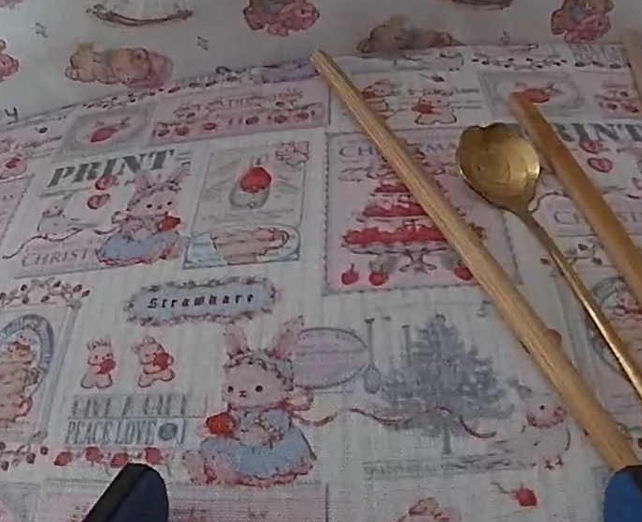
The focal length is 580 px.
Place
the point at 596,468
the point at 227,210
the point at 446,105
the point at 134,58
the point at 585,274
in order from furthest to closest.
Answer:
the point at 134,58, the point at 446,105, the point at 227,210, the point at 585,274, the point at 596,468

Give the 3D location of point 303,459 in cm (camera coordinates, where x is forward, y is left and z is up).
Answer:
(12.5, 0.5, -4.5)

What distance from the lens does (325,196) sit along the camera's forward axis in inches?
7.18

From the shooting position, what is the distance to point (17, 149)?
0.774 ft

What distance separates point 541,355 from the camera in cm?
13.3

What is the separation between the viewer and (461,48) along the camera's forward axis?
0.23 meters

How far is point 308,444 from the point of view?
12.7 cm

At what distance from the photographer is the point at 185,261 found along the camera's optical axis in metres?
0.17

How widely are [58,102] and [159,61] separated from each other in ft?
0.18

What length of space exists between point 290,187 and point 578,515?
0.13 metres

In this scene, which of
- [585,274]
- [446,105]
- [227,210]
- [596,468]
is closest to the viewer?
[596,468]

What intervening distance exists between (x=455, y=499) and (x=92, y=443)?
0.09 metres

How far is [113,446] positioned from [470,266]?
106mm

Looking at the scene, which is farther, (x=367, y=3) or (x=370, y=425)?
(x=367, y=3)

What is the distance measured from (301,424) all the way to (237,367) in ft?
0.08

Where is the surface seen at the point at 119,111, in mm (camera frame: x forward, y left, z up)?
(238, 89, 66)

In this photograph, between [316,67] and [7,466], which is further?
[316,67]

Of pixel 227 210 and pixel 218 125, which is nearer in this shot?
pixel 227 210

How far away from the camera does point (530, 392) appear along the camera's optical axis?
0.419 ft

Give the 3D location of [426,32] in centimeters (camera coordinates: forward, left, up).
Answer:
(23.0, -4.3, 9.8)

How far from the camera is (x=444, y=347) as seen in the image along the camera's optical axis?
0.458 ft

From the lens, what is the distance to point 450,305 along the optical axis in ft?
0.49

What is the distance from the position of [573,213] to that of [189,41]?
166 millimetres
